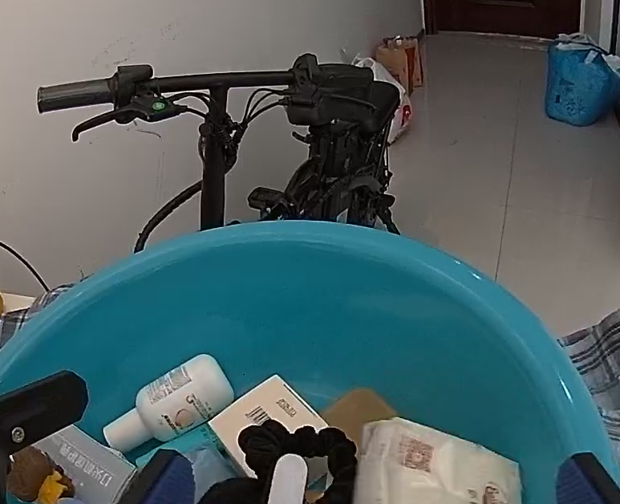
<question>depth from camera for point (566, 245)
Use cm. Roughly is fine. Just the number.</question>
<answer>149</answer>
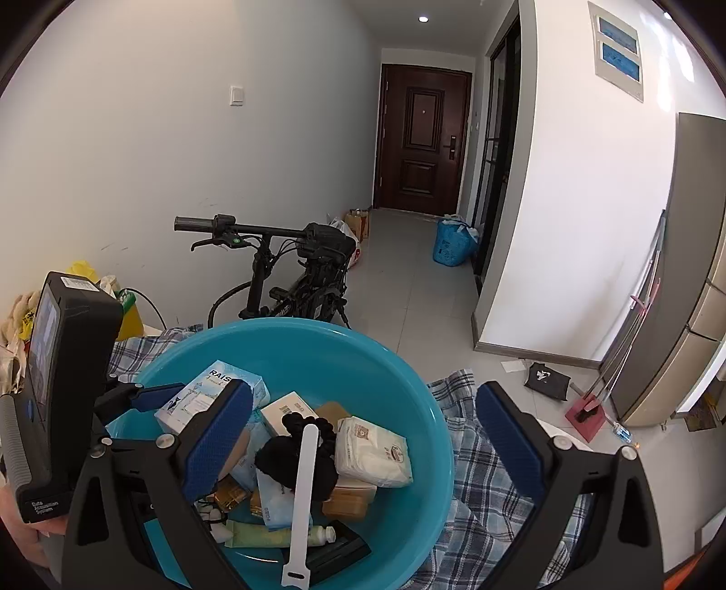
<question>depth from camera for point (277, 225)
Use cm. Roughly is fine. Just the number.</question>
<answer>157</answer>
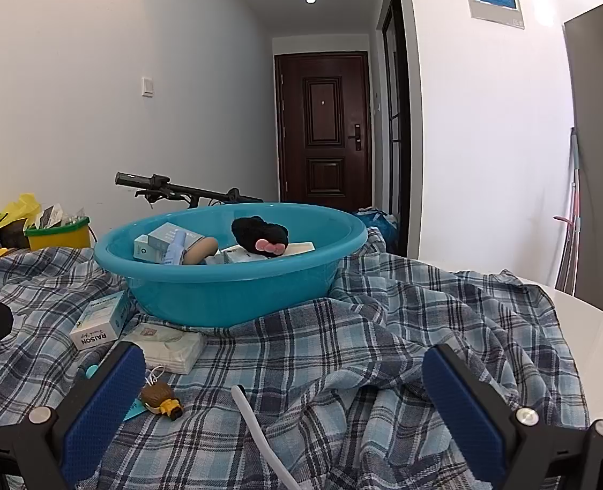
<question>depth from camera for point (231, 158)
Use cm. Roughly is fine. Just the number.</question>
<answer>254</answer>
